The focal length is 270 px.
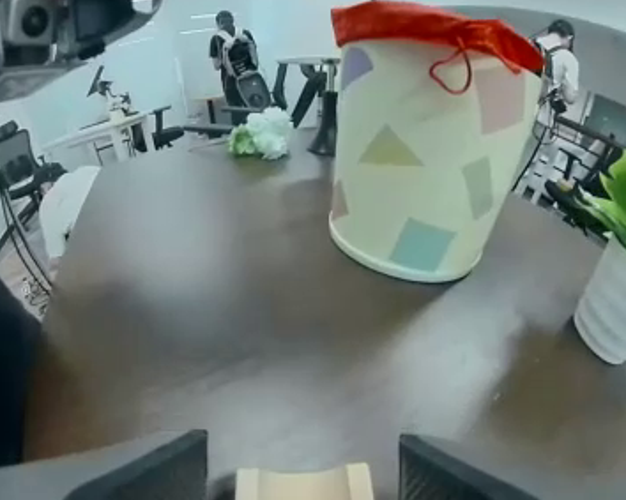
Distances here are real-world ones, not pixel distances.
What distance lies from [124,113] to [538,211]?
284.9 centimetres

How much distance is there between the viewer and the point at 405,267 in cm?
24.4

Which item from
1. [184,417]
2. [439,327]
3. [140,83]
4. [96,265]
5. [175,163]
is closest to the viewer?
[184,417]

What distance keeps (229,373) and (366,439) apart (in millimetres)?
101

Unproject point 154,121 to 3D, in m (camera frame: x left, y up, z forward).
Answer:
(1.900, 1.674, 2.950)

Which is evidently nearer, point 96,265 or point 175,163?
point 96,265

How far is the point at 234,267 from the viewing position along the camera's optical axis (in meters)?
0.261

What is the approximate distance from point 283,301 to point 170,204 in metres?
0.283

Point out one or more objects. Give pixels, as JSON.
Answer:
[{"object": "orange-red fabric liner", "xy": [423, 25]}]

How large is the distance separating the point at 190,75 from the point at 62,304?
4477 millimetres

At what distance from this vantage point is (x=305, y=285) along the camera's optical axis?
0.791ft

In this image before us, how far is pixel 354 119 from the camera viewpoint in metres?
0.217

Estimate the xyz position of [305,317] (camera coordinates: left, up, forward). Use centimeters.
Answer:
(0.6, -5.4, 20.9)

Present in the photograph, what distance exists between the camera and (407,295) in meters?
0.234

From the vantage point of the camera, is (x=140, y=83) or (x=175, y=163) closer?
(x=175, y=163)

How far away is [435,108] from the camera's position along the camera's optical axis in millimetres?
171

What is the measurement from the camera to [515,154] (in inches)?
7.41

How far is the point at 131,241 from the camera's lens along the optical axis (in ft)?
1.001
